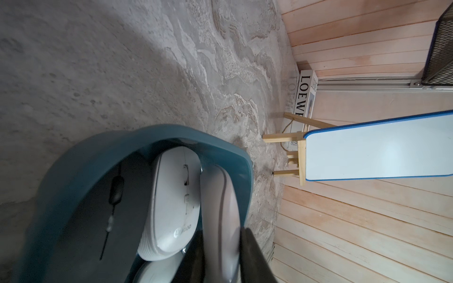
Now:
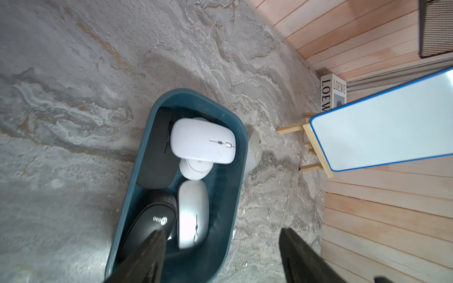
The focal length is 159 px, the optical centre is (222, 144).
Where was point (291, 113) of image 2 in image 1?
[276, 114]
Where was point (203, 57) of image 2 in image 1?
[186, 22]
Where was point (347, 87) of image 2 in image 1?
[318, 85]
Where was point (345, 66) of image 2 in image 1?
[324, 64]
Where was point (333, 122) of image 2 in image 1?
[329, 139]
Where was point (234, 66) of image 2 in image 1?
[231, 47]
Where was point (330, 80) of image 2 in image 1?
[309, 77]
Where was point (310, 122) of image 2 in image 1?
[305, 138]
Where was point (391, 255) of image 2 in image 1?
[327, 238]
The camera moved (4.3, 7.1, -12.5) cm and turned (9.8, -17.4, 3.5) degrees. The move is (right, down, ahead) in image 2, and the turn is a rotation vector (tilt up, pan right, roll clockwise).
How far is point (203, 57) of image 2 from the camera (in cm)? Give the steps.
Same point in image 1: (186, 22)
Lens distortion: small, but non-square pixels can throw off triangulation
Depth by eye ≈ 28.8 cm
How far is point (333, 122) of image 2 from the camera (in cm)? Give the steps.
Same point in image 1: (329, 139)
Lens distortion: small
Corrected for the turn = (329, 139) rotated by (-9.8, 17.4, -3.5) degrees = (422, 159)
Parallax in x = 422 - 333 = 89 px
Pixels from centre = 422 - 222 = 200 px
Depth = (focal length * move right - pixels from centre * move ahead) / parallax = (159 * 4.3 - 200 * (-12.5)) / 89 = (683.7 - (-2500)) / 89 = 3183.7 / 89 = 35.8 cm
